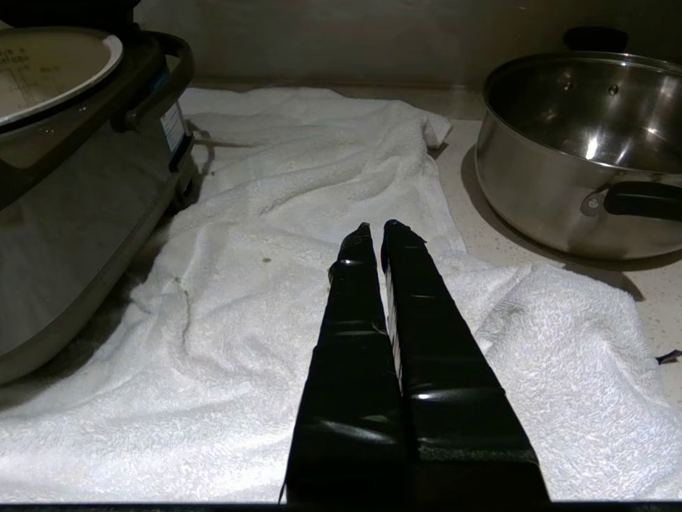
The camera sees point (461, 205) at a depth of 503 mm.
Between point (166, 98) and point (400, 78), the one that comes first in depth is point (166, 98).
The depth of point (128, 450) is 311 mm.
